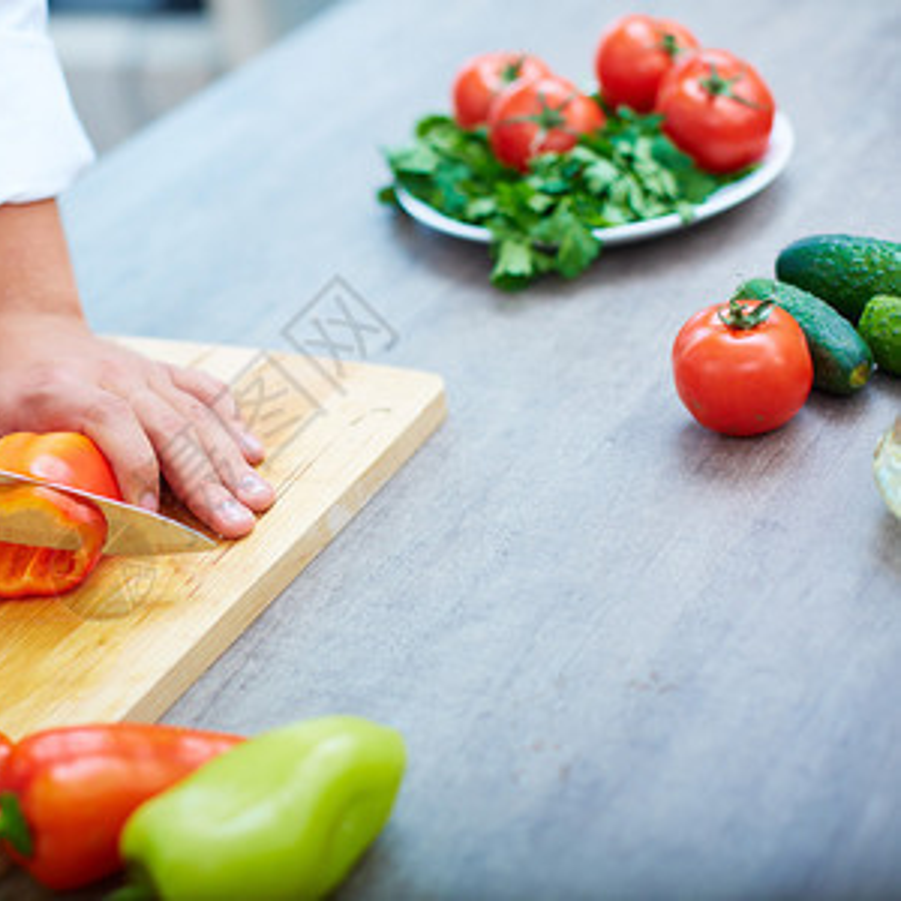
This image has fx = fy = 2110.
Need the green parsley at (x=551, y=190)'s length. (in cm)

22.1 centimetres, roughly.

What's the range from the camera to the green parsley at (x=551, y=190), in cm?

Its depth is about 127.8 centimetres.

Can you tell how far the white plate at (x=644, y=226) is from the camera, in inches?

It's 49.3 inches away.

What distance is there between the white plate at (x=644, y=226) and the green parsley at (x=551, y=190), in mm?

Straight line: 63 millimetres.

